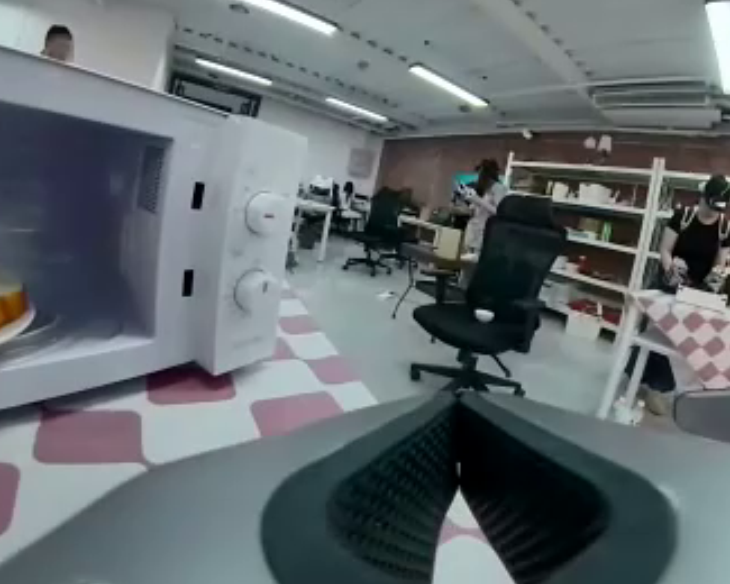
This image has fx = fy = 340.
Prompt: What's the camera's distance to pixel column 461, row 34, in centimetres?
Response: Estimated at 274 centimeters.

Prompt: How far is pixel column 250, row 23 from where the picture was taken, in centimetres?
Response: Its depth is about 349 centimeters.

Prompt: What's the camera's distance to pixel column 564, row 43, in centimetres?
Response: Its depth is about 226 centimeters.

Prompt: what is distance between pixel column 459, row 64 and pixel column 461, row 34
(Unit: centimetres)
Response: About 72 centimeters.

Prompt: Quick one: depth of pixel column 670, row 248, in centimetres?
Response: It's 136 centimeters away.

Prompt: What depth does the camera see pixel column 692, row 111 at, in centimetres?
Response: Looks like 196 centimeters.

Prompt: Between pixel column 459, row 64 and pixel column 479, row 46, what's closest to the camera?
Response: It's pixel column 479, row 46.

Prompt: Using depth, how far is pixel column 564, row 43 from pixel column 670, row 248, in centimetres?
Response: About 235 centimeters apart.

